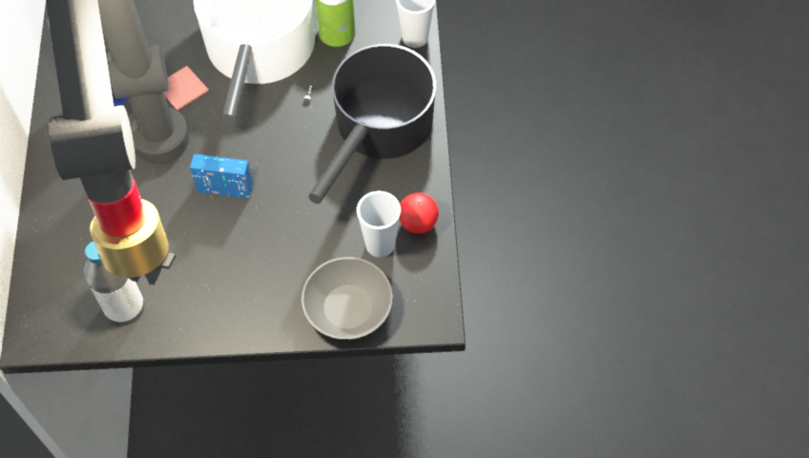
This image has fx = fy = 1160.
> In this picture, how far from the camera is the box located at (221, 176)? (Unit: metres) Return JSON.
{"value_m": 1.86}
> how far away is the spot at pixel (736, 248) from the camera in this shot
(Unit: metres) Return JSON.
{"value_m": 2.84}
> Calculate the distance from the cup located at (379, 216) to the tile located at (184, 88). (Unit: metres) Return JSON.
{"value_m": 0.45}
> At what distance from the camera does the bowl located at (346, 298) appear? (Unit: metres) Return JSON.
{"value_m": 1.81}
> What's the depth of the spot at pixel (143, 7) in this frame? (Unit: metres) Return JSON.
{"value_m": 2.11}
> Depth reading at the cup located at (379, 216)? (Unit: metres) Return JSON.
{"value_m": 1.83}
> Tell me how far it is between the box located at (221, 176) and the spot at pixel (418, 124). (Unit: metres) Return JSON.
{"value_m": 0.33}
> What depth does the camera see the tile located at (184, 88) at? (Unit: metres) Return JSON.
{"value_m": 2.01}
